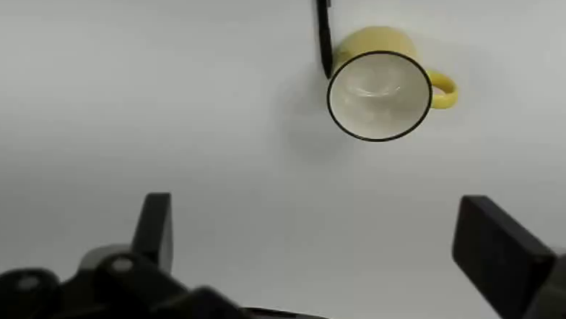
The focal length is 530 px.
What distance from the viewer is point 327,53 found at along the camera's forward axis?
0.595 meters

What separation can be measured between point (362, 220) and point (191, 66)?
12.10 inches

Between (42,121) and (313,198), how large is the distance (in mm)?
380

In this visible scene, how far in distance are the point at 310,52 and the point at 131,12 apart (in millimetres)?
209

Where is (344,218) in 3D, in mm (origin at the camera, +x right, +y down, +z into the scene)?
(80, 79, 730)

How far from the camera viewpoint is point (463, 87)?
2.000 feet

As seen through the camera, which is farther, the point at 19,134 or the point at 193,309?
the point at 19,134

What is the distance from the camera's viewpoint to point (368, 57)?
580mm

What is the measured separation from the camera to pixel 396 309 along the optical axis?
82.1 cm

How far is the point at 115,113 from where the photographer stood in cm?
66.6

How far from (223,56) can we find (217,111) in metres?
0.074

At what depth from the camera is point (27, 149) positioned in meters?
0.710

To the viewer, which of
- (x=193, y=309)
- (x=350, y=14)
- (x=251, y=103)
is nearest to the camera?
(x=193, y=309)

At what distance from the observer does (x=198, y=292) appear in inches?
3.84

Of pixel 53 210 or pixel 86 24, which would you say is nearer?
pixel 86 24

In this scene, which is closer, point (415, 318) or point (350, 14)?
point (350, 14)

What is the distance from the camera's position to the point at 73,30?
605 mm

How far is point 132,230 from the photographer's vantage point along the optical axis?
779 millimetres

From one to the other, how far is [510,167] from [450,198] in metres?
0.078

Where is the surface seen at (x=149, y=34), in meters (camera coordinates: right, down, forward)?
(-0.156, -0.146, 0.600)

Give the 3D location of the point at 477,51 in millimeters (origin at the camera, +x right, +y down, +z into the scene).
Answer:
(202, -114, 585)

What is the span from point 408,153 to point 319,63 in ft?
0.525

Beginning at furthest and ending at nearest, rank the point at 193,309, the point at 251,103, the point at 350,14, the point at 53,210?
the point at 53,210, the point at 251,103, the point at 350,14, the point at 193,309
